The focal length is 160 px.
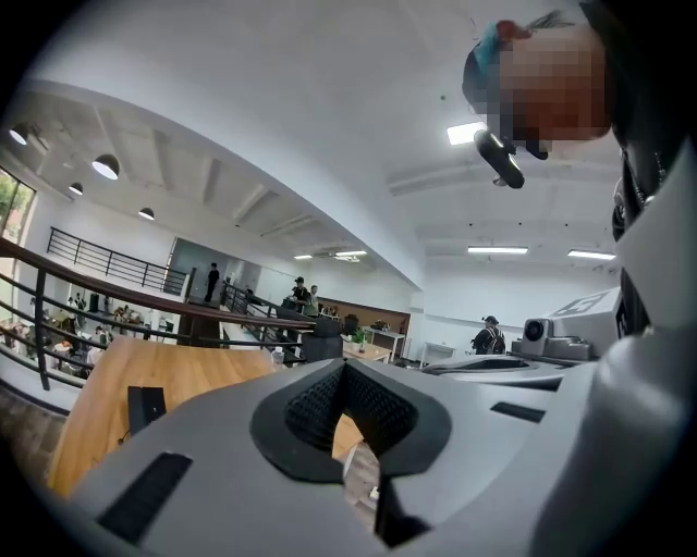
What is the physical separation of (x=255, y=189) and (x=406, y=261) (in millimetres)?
4235

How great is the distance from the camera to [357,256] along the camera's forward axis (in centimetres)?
511.7

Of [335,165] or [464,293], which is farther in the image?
[464,293]

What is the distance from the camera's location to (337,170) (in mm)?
1780

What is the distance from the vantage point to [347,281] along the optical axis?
6.17 m

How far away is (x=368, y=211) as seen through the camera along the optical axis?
2.28m

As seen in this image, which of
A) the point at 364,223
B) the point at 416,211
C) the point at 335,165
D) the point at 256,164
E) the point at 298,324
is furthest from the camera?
the point at 416,211

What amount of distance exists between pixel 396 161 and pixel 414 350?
4532 mm

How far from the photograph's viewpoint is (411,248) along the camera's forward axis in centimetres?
357.0

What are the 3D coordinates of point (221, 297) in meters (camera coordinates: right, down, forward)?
(-4.945, 0.762, 5.626)

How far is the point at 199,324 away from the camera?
907mm

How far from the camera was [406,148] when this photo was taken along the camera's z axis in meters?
1.97

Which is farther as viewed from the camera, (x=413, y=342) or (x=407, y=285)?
(x=407, y=285)

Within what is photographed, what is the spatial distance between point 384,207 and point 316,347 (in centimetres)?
239.9

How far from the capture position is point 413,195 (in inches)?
106.68

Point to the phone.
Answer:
(145, 405)

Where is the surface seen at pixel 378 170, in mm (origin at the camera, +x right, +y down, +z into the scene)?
(540, -1791, 2395)

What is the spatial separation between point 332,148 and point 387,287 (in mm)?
4351
